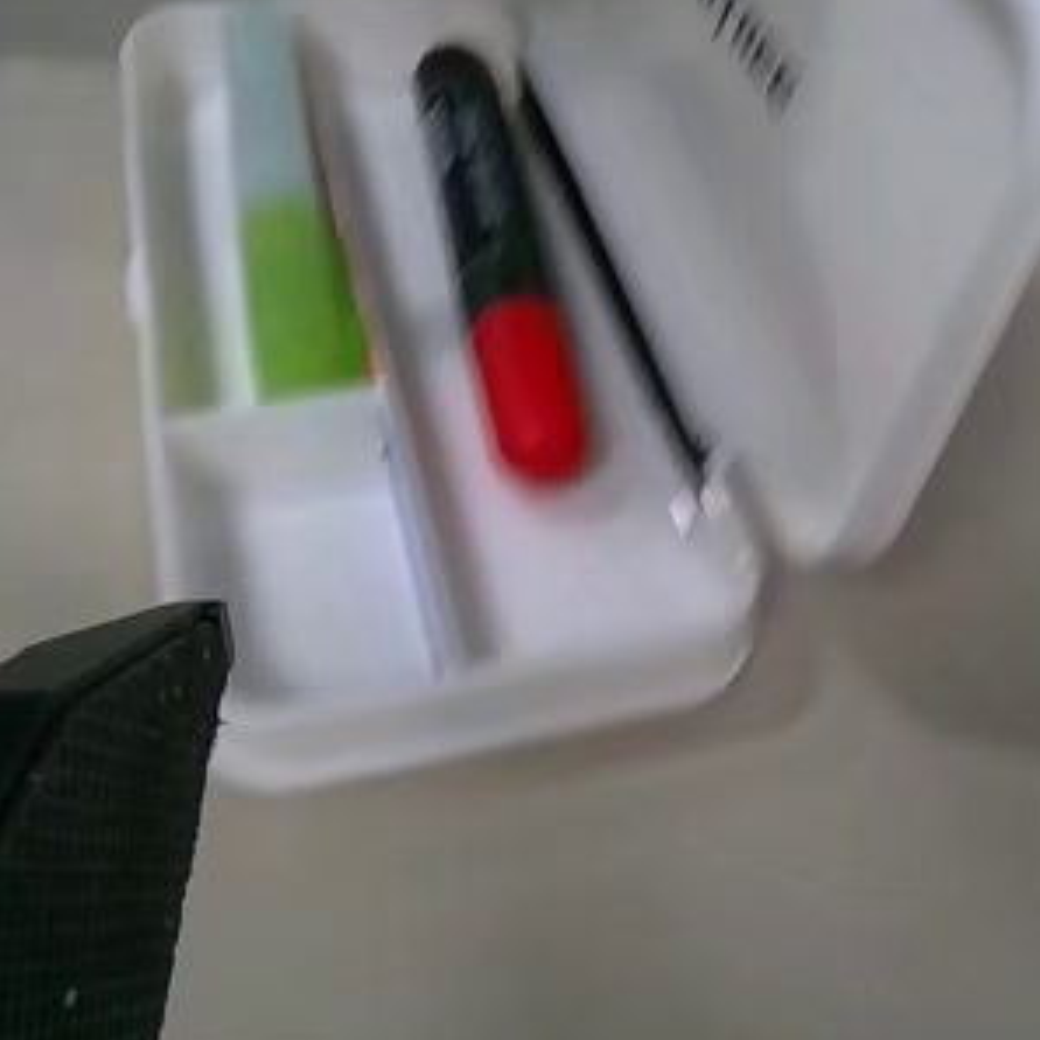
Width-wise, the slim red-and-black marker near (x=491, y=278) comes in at 0.017 m.
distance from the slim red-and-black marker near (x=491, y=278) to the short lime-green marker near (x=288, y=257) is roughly 0.037 m
